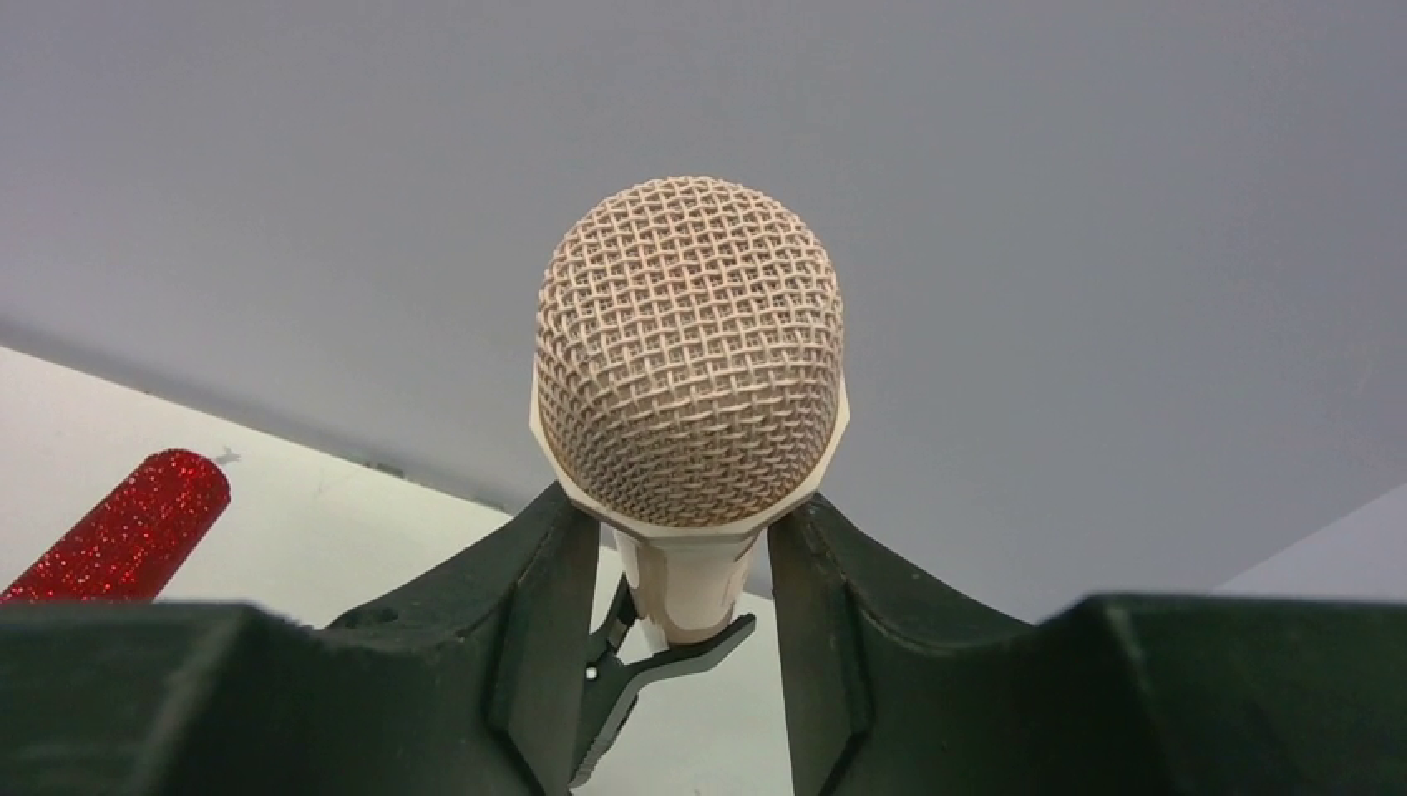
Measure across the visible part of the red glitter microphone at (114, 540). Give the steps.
True size ≈ 4.0 cm
Opposite edges: (89, 513), (160, 589)
Size in the image = √((160 - 89)² + (589 - 513)²) = 104 px
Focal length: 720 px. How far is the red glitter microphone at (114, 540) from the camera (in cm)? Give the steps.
Depth = focal length · true size / size in the image = 720 · 4.0 / 104 = 27.7 cm
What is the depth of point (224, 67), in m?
0.37
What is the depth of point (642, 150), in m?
0.37
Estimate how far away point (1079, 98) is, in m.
0.32
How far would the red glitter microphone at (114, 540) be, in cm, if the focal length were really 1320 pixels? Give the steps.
Depth = focal length · true size / size in the image = 1320 · 4.0 / 104 = 50.8 cm
